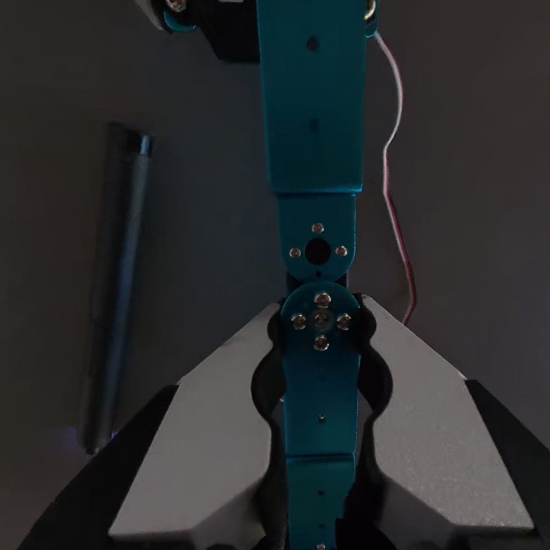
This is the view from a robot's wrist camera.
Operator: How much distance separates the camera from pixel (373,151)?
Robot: 191mm
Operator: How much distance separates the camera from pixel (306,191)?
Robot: 114mm
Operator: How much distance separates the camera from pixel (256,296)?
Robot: 208mm
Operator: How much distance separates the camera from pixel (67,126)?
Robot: 184mm
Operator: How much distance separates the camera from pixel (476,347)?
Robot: 223mm
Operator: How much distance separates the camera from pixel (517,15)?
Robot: 180mm
